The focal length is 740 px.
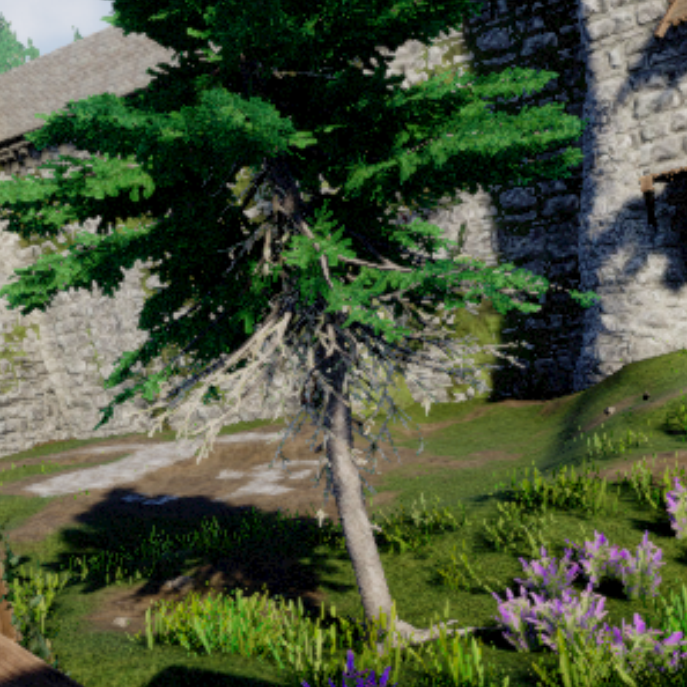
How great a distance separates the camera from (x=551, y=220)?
82.9 ft

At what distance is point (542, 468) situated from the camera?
15299 millimetres

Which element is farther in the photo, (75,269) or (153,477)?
(153,477)

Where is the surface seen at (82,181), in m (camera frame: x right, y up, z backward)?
(-2.28, 1.36, -6.75)

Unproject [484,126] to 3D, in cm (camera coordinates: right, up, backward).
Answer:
(115, 171, -631)

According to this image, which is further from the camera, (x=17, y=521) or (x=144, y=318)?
(x=17, y=521)

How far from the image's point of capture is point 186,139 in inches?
229

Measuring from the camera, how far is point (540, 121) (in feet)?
20.8

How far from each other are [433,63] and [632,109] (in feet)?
25.1

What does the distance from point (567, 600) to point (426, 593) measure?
2.75 m

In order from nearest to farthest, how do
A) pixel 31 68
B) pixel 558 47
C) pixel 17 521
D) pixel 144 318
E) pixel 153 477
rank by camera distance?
pixel 144 318 < pixel 17 521 < pixel 153 477 < pixel 558 47 < pixel 31 68

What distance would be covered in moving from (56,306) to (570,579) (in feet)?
100

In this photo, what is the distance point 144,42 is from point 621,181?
62.2 feet

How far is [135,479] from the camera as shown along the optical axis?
2119 centimetres

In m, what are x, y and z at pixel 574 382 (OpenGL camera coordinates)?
(7.25, -1.37, -23.14)

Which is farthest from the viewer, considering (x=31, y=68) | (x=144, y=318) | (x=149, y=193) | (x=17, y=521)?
(x=31, y=68)

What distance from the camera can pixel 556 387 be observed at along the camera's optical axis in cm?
2555

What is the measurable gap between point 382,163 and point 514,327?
20072 mm

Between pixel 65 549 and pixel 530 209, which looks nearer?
pixel 65 549

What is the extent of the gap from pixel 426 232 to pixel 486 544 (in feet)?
13.4

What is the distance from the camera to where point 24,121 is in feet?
108

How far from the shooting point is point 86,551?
50.4ft

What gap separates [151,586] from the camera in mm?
10021
